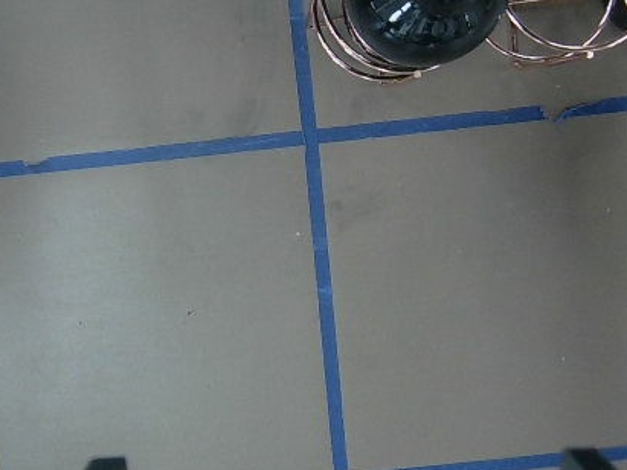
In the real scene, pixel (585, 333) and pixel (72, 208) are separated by 35.5 cm, point to point.
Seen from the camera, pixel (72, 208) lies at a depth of 46.4 cm.
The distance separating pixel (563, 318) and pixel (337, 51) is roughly 23.5 cm.
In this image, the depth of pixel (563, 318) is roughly 48.4 cm.
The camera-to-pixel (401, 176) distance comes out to 46.6 cm.
